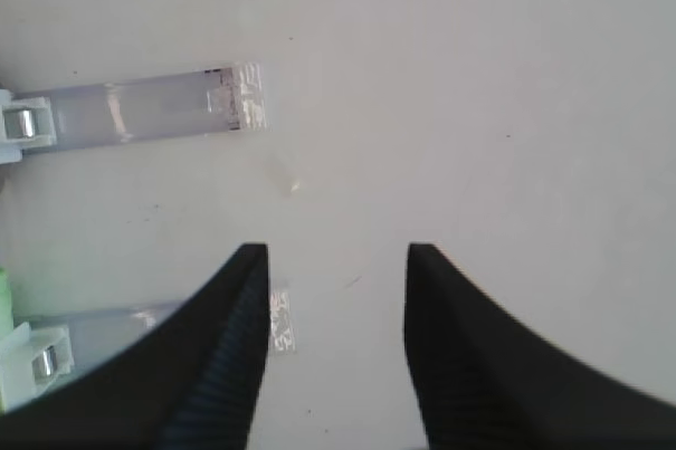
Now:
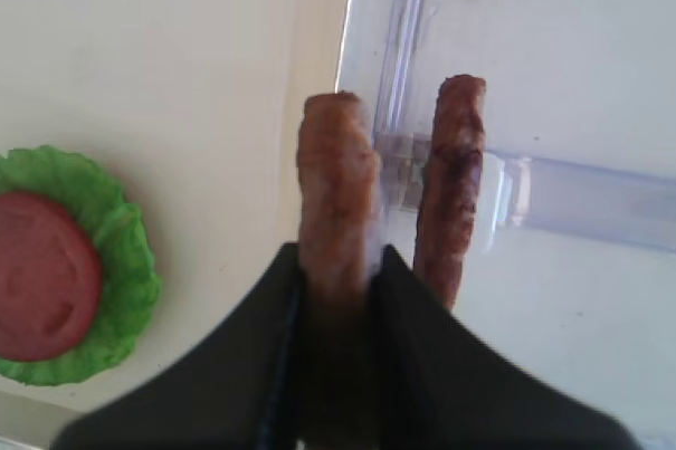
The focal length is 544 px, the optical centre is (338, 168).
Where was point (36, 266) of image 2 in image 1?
out of view
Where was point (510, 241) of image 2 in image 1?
[81, 162]
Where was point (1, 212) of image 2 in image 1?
out of view
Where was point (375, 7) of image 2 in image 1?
out of view
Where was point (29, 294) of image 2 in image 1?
out of view
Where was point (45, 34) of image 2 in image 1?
out of view
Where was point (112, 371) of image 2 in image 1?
out of view
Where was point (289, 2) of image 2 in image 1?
out of view
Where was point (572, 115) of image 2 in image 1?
[91, 44]
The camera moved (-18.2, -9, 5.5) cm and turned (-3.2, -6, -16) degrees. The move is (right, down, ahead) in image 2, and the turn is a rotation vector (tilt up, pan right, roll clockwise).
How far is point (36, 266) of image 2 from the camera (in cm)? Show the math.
Match in image 1: out of view, so can't triangulate
Depth by eye ≈ 26.4 cm
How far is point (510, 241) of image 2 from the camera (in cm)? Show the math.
Match in image 1: (81, 162)
Lens distortion: small
Corrected for the turn = (81, 162) rotated by (3.2, 6, 16) degrees = (161, 72)
Shift in x = 161 − 510 = -349 px
Pixels from centre = 161 − 338 = -177 px
Depth = (focal length × move right − pixels from centre × move ahead) / shift = (544 × (-18.2) − (-177) × 5.5) / (-349) = (-9900.8 − (-973.5)) / (-349) = -8927.3 / (-349) = 25.6 cm
